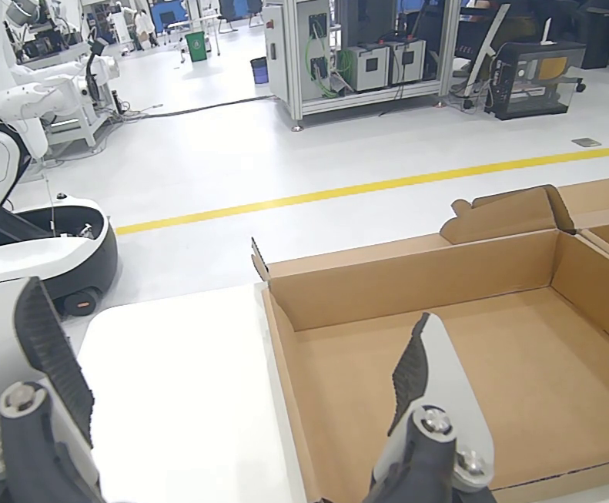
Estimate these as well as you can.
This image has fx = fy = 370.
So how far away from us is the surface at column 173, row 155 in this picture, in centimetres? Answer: 276.5 cm from the camera.
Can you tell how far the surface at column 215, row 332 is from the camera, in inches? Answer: Maybe 16.4 in.
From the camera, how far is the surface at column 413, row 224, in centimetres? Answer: 186.4 cm.
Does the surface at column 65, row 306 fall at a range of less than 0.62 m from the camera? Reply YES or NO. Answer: NO
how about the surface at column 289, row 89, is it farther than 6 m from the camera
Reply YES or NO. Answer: NO
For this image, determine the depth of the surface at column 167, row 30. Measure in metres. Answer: Looks like 5.760 m.
